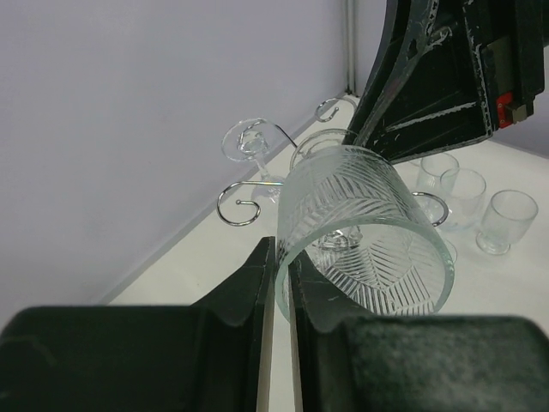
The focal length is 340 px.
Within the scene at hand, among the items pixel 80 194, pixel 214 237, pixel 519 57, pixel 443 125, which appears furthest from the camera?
pixel 214 237

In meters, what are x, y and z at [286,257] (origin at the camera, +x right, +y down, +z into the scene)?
(0.003, 0.019, 0.126)

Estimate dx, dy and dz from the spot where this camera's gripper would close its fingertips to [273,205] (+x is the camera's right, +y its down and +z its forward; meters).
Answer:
(-0.014, -0.021, 0.633)

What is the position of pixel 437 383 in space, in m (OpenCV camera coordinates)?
(0.014, 0.016, 0.029)

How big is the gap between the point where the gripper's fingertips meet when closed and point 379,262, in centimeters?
5.6

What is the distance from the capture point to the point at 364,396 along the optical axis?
0.110ft

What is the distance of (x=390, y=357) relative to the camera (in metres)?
0.031

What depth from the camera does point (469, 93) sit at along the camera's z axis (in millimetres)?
169

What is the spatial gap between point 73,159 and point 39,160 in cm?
4.9

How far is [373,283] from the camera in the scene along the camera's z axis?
16.8cm

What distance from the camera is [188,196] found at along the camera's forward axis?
2.544 ft

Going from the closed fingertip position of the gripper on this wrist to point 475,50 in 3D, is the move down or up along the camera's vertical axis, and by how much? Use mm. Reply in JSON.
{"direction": "up", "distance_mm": 90}

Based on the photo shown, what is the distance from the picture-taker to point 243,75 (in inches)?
29.07

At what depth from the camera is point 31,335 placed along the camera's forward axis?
0.106 ft

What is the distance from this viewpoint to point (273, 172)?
33.77 inches

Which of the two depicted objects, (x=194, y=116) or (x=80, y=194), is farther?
(x=194, y=116)

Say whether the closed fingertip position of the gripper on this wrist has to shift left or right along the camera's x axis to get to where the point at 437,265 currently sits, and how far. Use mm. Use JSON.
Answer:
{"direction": "right", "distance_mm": 64}

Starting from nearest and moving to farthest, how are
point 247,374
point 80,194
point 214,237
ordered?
point 247,374
point 80,194
point 214,237

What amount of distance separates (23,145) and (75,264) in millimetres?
249

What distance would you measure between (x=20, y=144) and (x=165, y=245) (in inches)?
13.81

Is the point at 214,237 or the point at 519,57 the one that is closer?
the point at 519,57

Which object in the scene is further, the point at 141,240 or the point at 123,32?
the point at 141,240

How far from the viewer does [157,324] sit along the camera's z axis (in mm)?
33

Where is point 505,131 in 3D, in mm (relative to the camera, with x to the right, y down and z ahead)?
(547, -180, 799)

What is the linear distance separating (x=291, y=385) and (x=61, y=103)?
1.862ft

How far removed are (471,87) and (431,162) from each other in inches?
23.77

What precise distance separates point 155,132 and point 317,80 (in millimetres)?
500
